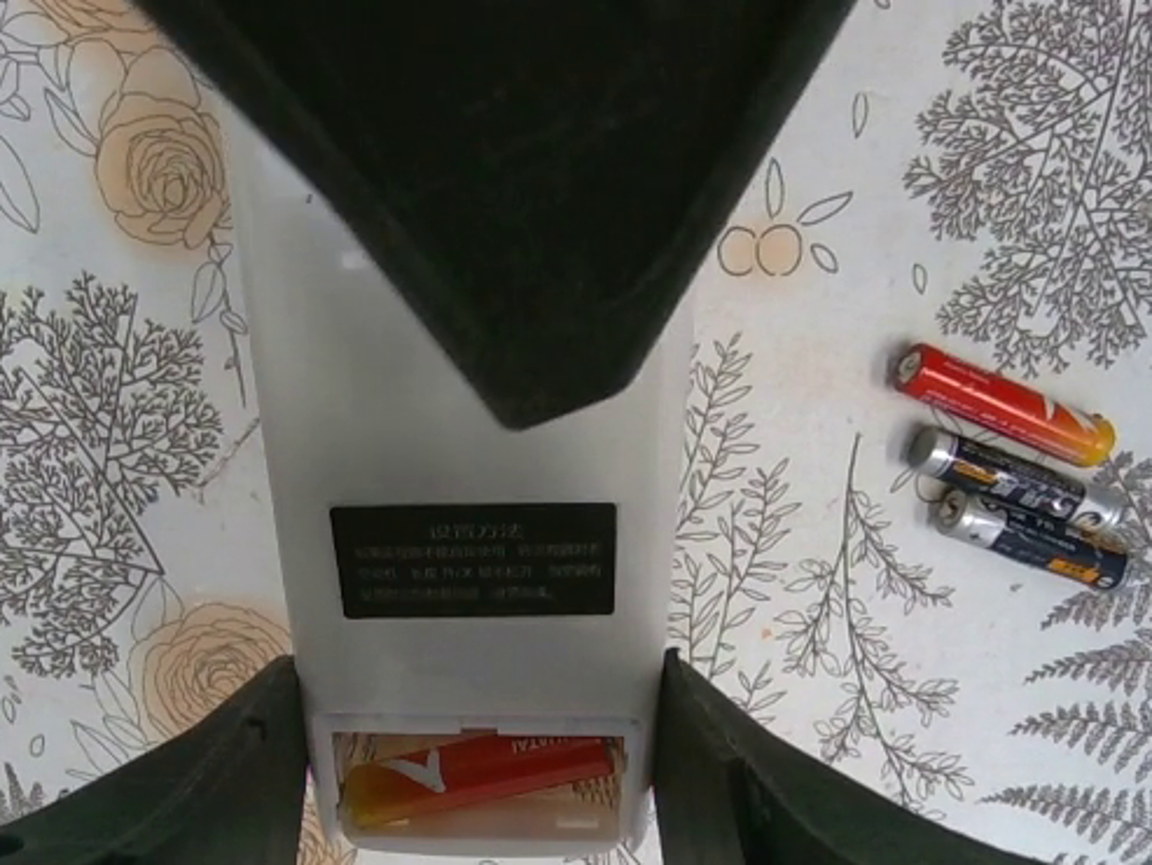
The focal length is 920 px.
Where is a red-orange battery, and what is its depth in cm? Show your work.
Location: (968, 391)
Edges: (898, 363), (1110, 449)
Size in pixels = √((1110 − 898)² + (449 − 363)²) = 229 px
Real size ≈ 4.5 cm
Depth = focal length × real size ÷ size in pixels = 920 × 4.5 ÷ 229 = 18.1 cm
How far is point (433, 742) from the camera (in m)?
0.140
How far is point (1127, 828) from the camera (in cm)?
21.2
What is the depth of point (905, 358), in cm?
17.9
